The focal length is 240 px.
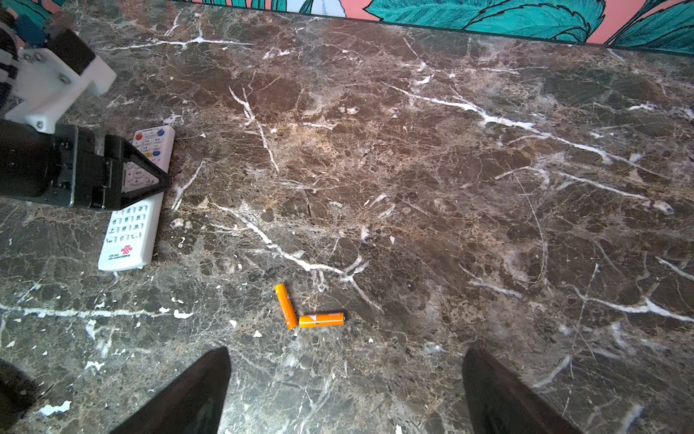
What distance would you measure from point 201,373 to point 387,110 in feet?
1.072

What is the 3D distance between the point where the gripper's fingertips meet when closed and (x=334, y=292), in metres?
0.156

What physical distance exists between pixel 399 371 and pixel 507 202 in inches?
7.89

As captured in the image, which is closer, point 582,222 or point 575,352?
point 575,352

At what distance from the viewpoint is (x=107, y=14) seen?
1.533 feet

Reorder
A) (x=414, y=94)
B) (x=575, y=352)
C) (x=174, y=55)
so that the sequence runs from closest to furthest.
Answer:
(x=575, y=352) → (x=414, y=94) → (x=174, y=55)

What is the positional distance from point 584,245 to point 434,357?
18.5cm

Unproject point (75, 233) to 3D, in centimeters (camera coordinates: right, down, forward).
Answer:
(-33.4, 1.0, 30.2)

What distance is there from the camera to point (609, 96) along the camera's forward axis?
30.1 centimetres

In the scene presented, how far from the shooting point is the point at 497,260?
245 millimetres

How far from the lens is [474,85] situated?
1.068 feet

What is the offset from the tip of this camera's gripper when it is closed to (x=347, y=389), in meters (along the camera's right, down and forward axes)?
(0.004, 0.088, 0.124)

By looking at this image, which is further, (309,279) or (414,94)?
(414,94)

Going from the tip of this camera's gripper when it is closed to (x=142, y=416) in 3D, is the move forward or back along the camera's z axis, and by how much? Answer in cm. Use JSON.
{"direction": "back", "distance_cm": 3.3}

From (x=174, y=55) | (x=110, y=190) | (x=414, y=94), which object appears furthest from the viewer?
(x=174, y=55)

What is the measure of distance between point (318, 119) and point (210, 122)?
157mm

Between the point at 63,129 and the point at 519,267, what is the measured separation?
1.407 feet

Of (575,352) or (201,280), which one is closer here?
(575,352)

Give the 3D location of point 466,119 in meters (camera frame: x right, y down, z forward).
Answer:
(0.155, -0.124, 0.308)

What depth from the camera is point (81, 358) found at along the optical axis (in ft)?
0.817

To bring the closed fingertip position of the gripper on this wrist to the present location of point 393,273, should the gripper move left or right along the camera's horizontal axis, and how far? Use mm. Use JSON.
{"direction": "right", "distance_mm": 52}

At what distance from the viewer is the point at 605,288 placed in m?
0.228

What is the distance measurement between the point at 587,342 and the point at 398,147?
0.832ft

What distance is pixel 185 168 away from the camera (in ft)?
1.054

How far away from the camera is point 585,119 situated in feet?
0.960

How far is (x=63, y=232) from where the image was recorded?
0.305 m

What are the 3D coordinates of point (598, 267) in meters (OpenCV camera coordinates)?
(0.246, 0.038, 0.235)
